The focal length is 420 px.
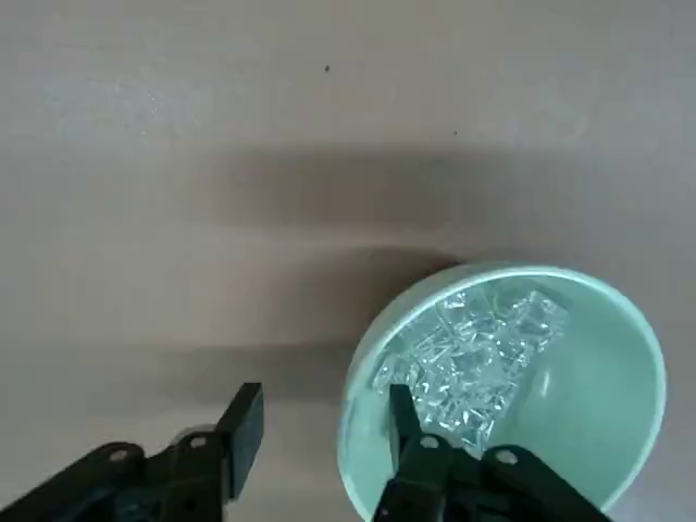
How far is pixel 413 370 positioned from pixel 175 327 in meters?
0.101

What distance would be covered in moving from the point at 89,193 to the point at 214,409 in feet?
0.342

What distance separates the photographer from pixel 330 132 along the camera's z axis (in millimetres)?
165

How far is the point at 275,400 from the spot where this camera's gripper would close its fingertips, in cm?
4.4

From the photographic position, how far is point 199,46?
151mm

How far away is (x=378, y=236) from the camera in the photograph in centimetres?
17.8

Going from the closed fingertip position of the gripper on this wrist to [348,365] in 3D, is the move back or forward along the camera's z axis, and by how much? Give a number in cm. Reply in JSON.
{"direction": "forward", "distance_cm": 3.5}

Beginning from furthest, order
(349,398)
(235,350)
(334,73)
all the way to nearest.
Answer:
(235,350)
(334,73)
(349,398)

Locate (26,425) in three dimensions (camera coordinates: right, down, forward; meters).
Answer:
(-0.140, 0.069, 0.181)

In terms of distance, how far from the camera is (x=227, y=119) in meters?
0.159

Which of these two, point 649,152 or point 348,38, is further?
point 649,152

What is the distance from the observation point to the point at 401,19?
0.157 m

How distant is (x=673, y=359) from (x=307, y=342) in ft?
0.615

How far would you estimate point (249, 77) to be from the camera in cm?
15.6

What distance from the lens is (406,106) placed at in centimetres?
16.5

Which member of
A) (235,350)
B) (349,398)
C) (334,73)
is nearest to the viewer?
(349,398)

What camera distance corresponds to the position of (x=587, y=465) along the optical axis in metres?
0.156

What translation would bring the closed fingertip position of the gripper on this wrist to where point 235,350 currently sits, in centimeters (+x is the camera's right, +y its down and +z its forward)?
(-4.1, -1.4, 2.7)

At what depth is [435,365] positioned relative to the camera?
6.64 inches

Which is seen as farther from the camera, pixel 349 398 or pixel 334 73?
pixel 334 73

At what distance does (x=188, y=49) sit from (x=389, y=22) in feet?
0.244

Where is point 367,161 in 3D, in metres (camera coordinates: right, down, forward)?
(0.007, -0.042, 0.169)

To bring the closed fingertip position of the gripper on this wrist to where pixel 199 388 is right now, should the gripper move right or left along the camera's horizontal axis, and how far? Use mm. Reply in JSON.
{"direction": "left", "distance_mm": 58}

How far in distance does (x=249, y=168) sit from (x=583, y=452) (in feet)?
0.549

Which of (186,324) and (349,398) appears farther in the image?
(186,324)

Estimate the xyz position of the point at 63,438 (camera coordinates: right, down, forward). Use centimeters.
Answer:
(-12.6, 7.6, 18.4)

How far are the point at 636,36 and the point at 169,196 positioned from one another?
0.198 m
